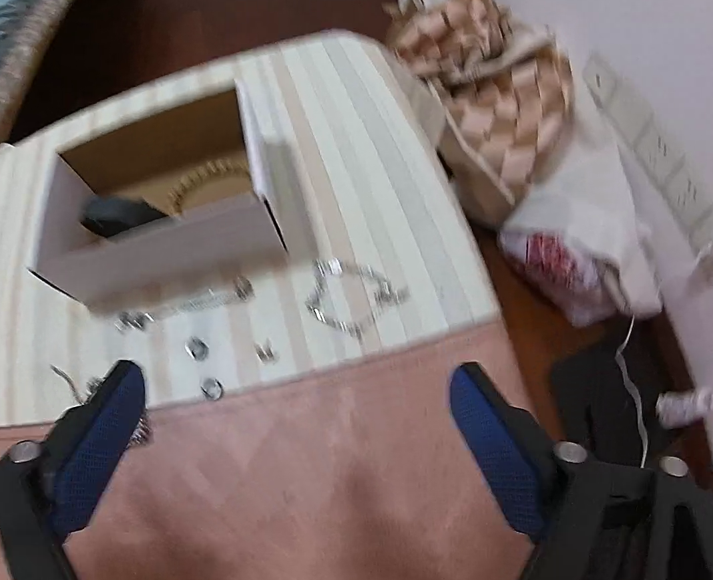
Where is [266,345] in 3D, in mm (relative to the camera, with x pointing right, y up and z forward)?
(-59, -38, 270)

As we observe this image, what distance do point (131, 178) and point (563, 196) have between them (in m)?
0.624

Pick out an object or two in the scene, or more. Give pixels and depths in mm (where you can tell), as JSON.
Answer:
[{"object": "white cardboard box", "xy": [167, 246], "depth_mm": 247}, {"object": "thin chain", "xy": [209, 299]}, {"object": "wooden bead bracelet", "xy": [205, 176]}]

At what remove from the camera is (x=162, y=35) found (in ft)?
3.862

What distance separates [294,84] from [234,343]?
25.8 cm

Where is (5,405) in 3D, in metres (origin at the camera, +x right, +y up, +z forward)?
(-0.299, -0.112, 0.252)

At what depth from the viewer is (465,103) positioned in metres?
0.666

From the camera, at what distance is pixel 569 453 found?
75mm

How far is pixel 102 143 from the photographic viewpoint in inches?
10.99

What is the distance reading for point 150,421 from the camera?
0.251 m

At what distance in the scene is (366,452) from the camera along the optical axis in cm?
24.1

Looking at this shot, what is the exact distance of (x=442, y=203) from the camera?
0.998 ft

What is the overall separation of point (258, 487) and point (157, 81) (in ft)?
4.152

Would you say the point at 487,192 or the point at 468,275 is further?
the point at 487,192

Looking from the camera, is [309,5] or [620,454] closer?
[620,454]

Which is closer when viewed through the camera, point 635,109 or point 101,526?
point 101,526

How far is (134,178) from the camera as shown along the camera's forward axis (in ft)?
1.066

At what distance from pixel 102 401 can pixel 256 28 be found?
139.5 centimetres
